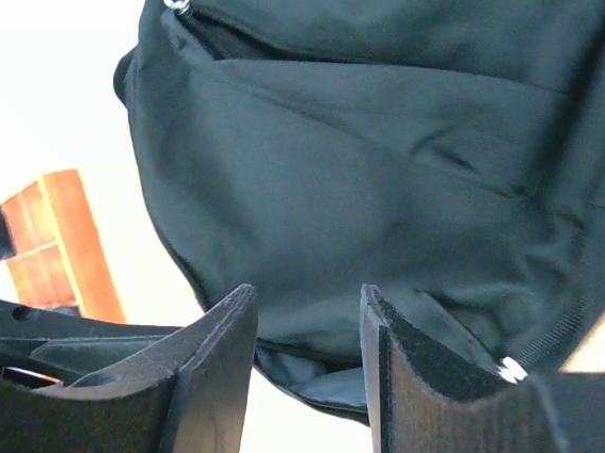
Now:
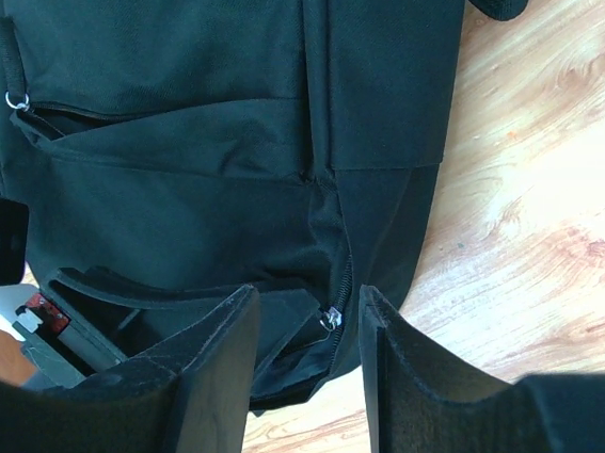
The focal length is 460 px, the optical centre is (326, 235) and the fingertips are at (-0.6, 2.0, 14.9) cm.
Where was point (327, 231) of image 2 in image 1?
[548, 275]
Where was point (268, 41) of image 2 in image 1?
[549, 5]
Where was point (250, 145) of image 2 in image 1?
[467, 133]
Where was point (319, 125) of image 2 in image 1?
[597, 140]
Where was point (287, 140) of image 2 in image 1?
[526, 141]
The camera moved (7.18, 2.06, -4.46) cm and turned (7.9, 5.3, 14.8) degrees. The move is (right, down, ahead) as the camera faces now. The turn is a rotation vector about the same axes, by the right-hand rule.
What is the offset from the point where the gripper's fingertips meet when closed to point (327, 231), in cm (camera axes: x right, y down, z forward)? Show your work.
Same point in image 1: (548, 275)
Lens distortion: small
With the camera's turn undone = (548, 275) rotated by (-7.9, -5.3, -14.8) degrees = (511, 285)
Disparity in x = 511 - 327 = 184 px
Pixels from centre = 511 - 326 = 185 px
Depth = (focal length × move right - pixels from centre × move ahead) / disparity = (460 × 7.18 - 185 × (-4.46)) / 184 = (3302.8 - (-825.1)) / 184 = 4127.9 / 184 = 22.4 cm
Right of the camera = (x - centre x) × depth / focal length = (327 - 326) × 22.4 / 460 = 0.0 cm
Down from the camera = (y - centre y) × depth / focal length = (231 - 235) × 22.4 / 460 = -0.2 cm
From the fingertips = (right, down, depth) - fingertips = (0.0, -0.2, 22.4) - (-0.6, 2.0, 14.9) = (0.6, -2.2, 7.5) cm
Between the fingers? no
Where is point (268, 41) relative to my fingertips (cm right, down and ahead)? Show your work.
Same point in image 1: (549, 5)
Lens distortion: small
With the camera's turn undone = (549, 5) rotated by (-7.9, -5.3, -14.8) degrees = (436, 46)
Disparity in x = 436 - 268 = 168 px
Pixels from centre = 436 - 326 = 110 px
Depth = (focal length × move right - pixels from centre × move ahead) / disparity = (460 × 7.18 - 110 × (-4.46)) / 168 = (3302.8 - (-490.6)) / 168 = 3793.4 / 168 = 22.6 cm
Right of the camera = (x - centre x) × depth / focal length = (268 - 326) × 22.6 / 460 = -2.8 cm
Down from the camera = (y - centre y) × depth / focal length = (41 - 235) × 22.6 / 460 = -9.5 cm
From the fingertips = (right, down, depth) - fingertips = (-2.8, -9.5, 22.6) - (-0.6, 2.0, 14.9) = (-2.2, -11.5, 7.7) cm
Between the fingers? no
